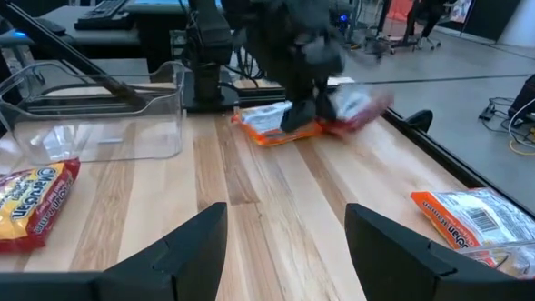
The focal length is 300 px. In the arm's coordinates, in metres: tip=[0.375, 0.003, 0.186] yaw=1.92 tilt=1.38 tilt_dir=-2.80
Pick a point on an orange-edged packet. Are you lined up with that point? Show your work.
Orange-edged packet: at (259, 119)
Where the gripper would land if lowered straight down: below the image
Offset right in the image ≈ -0.011 m
Offset up in the image ≈ 0.425 m
Image right, in the arm's axes = (cos(yaw), sin(yaw)) = (cos(1.92), sin(1.92)) = (-0.342, 0.940)
Image up, in the arm's axes = (-sin(yaw), cos(yaw)) = (-0.940, -0.342)
Move = offset right × image right + offset up × image up = -0.011 × (-0.342, 0.940) + 0.425 × (-0.940, -0.342) = (-0.396, -0.156) m
Target = tip + move = (0.375, 0.003) + (-0.396, -0.156) = (-0.021, -0.153) m
Distance to move = √((-0.396)² + (-0.156)²) = 0.426 m
Lined up (within 0.02 m)? 0.426 ≥ 0.02, so no
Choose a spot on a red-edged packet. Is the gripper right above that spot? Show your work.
Red-edged packet: at (14, 204)
Where the gripper would land if lowered straight down: below the image
Offset right in the image ≈ -0.279 m
Offset up in the image ≈ 0.167 m
Image right, in the arm's axes = (cos(yaw), sin(yaw)) = (cos(1.92), sin(1.92)) = (-0.342, 0.940)
Image up, in the arm's axes = (-sin(yaw), cos(yaw)) = (-0.940, -0.342)
Move = offset right × image right + offset up × image up = -0.279 × (-0.342, 0.940) + 0.167 × (-0.940, -0.342) = (-0.062, -0.319) m
Target = tip + move = (0.375, 0.003) + (-0.062, -0.319) = (0.313, -0.316) m
Distance to move = √((-0.062)² + (-0.319)²) = 0.325 m
Lined up (within 0.02 m)? 0.325 ≥ 0.02, so no
